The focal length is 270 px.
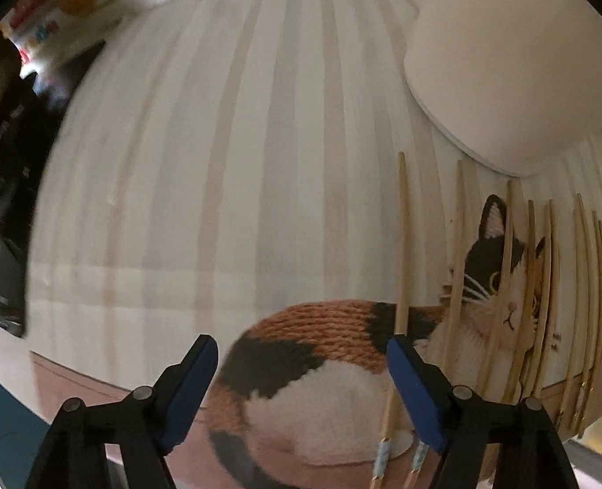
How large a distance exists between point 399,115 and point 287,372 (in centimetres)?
18.9

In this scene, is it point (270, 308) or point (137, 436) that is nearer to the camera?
point (137, 436)

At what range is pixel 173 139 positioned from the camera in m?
0.18

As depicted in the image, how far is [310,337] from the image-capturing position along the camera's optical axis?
0.485 feet

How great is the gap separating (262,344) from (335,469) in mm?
100

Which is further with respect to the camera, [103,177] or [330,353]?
[103,177]

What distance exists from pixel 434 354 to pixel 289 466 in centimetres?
11.8

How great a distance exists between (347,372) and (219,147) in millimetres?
167

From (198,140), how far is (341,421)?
0.693 ft

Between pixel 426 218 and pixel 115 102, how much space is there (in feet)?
0.96

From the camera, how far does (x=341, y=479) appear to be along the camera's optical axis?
0.417ft

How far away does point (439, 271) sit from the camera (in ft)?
0.49

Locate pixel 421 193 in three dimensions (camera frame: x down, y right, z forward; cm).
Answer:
(-3.4, 7.8, 16.1)

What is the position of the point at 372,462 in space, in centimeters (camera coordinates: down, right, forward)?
(14.1, 4.7, 12.9)

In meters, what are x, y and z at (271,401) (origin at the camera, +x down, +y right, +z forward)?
(0.093, -0.018, 0.141)

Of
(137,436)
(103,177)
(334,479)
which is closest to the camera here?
(137,436)

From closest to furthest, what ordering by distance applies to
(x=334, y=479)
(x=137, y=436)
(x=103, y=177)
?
1. (x=137, y=436)
2. (x=334, y=479)
3. (x=103, y=177)

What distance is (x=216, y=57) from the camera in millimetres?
193

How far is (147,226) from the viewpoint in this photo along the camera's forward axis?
0.543 ft

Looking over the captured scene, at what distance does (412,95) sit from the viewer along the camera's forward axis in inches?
6.93

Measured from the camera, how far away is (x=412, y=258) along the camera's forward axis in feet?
0.50

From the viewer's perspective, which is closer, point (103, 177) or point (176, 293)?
point (176, 293)

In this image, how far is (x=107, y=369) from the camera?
0.15 meters
